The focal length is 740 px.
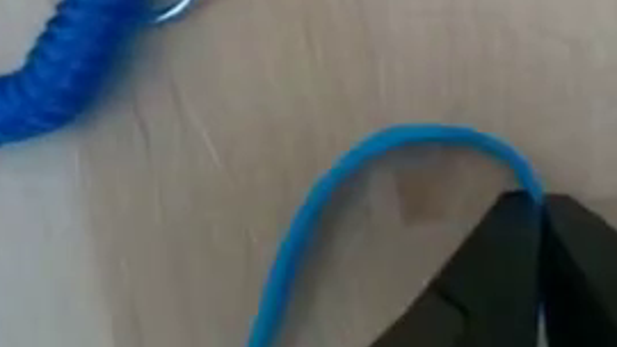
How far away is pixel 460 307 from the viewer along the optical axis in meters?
0.070

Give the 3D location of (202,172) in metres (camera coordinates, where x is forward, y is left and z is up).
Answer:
(0.112, 0.014, 0.000)

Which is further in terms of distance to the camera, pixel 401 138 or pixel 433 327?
pixel 401 138

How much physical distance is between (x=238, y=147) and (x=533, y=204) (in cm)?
4.2

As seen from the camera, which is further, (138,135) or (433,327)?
(138,135)

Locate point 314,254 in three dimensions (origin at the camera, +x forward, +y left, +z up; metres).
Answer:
(0.110, -0.001, -0.011)

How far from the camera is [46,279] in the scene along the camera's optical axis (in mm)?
119

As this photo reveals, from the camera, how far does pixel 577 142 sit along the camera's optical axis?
0.099 meters

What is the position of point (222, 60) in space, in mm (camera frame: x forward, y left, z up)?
(109, 12, 16)

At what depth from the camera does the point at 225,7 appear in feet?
0.353

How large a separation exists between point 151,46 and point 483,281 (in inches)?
2.39

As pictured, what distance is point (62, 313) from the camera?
4.69 inches

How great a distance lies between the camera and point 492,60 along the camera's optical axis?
0.328 feet

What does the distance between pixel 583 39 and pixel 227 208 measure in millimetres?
56

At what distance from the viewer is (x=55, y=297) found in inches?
4.68

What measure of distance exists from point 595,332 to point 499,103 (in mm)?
37

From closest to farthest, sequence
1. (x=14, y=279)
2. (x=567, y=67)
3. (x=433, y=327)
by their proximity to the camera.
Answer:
(x=433, y=327)
(x=567, y=67)
(x=14, y=279)

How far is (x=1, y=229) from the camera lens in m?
0.119

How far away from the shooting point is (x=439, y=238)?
0.105 metres

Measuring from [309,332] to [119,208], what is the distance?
3.2cm

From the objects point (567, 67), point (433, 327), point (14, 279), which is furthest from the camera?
point (14, 279)

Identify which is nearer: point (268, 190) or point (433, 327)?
point (433, 327)

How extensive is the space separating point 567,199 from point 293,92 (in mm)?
41
